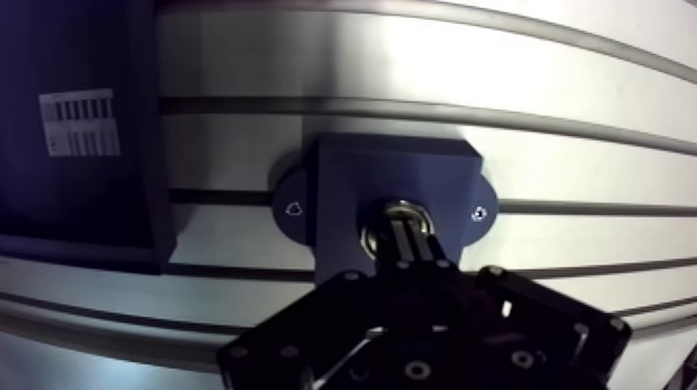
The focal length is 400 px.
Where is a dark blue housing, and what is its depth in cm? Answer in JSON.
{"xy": [399, 166], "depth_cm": 17.2}
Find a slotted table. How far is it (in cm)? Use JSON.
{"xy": [581, 124], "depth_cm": 19.3}
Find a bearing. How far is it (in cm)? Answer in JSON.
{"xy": [373, 230], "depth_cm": 18.1}
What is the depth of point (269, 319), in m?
0.110
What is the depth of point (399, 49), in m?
0.172
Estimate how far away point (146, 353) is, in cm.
25.4
